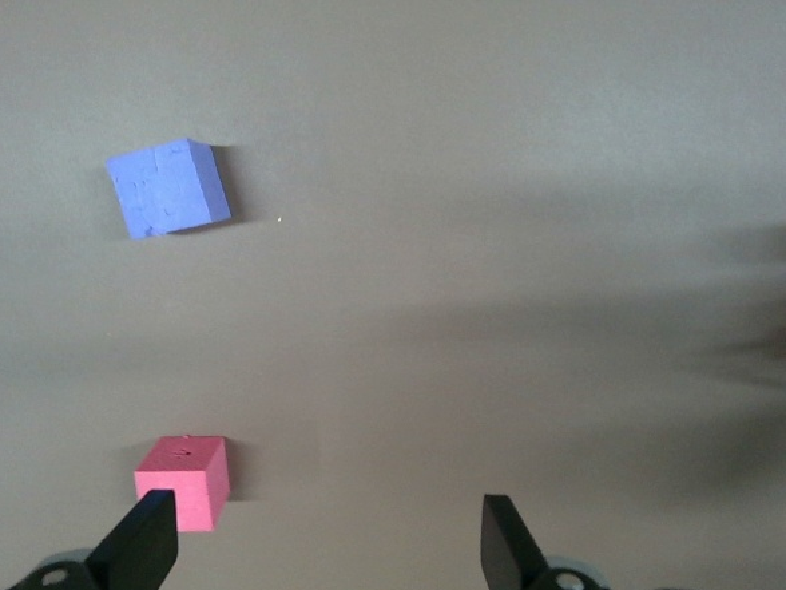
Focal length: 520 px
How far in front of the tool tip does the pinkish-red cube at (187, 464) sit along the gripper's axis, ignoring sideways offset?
The pinkish-red cube at (187, 464) is 265 millimeters ahead.
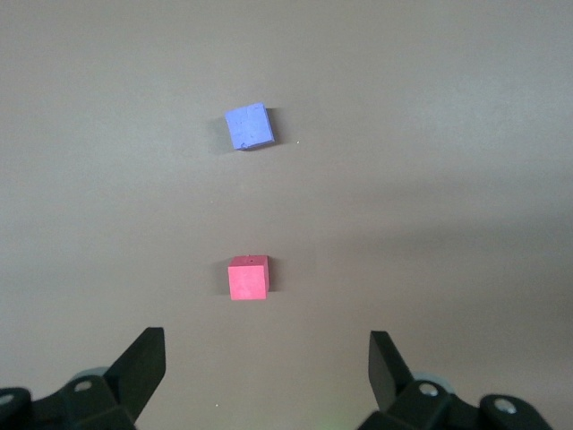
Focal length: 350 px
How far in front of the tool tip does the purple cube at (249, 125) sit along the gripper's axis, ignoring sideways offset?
The purple cube at (249, 125) is 388 millimeters ahead.
